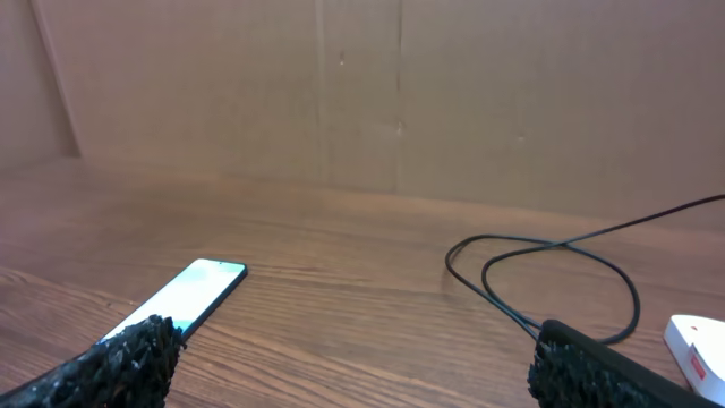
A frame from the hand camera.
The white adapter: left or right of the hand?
right
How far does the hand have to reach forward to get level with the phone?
0.240 m
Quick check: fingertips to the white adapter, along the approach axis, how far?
0.160 m
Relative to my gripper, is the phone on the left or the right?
left
